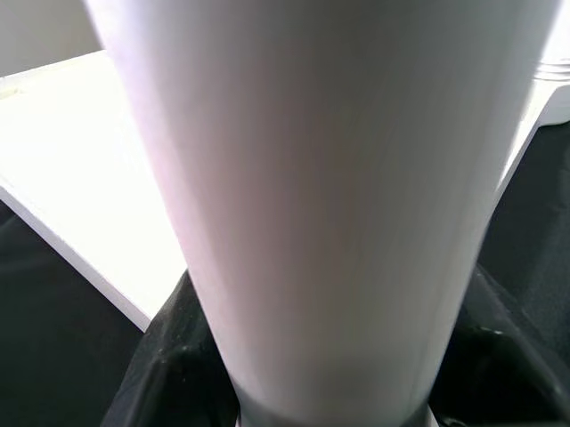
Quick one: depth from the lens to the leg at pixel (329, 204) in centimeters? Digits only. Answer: 4.9
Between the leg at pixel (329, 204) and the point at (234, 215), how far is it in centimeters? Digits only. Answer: 1.4
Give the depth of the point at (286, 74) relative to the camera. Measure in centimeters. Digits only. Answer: 4.2
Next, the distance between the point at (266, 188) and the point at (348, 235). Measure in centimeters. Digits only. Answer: 1.3
